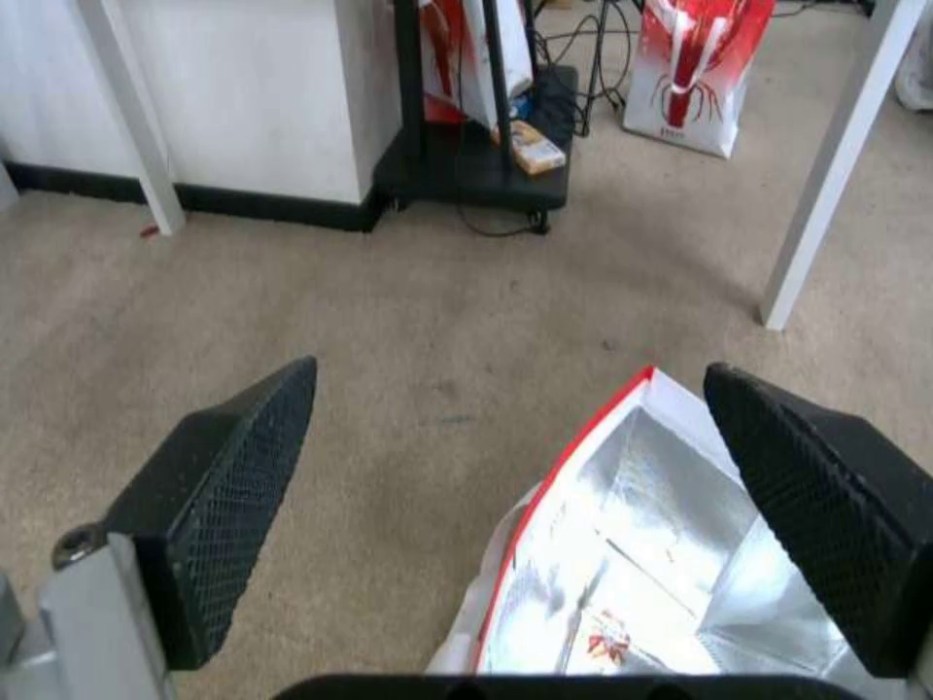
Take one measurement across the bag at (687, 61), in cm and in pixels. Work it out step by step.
Physical size ≈ 25.6 cm
Endpoints: (639, 47), (746, 78)
Size in pixels = √((746 - 639)² + (78 - 47)²) = 111 px
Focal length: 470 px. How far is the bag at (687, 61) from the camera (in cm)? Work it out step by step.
Depth = focal length · physical size / size in pixels = 470 · 25.6 / 111 = 108.4 cm
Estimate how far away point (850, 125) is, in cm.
60.6
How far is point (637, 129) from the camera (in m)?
1.27
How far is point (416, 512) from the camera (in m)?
0.58
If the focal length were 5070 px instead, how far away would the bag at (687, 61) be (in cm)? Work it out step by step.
Depth = focal length · physical size / size in pixels = 5070 · 25.6 / 111 = 1169.3 cm
